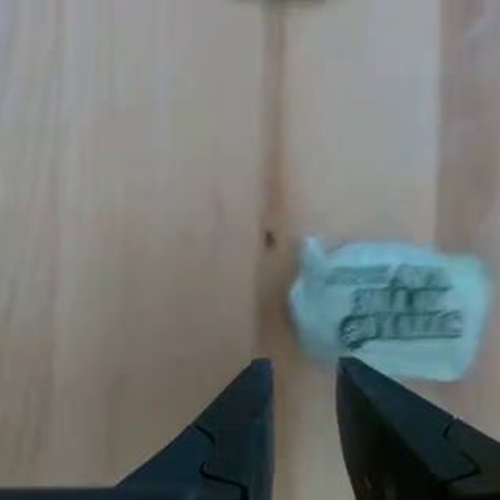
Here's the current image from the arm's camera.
- How far is the packet near x=393, y=309 from my fingertips?
(A) 6.0 cm
(B) 1.6 cm
(C) 0.8 cm
(D) 3.1 cm
- D
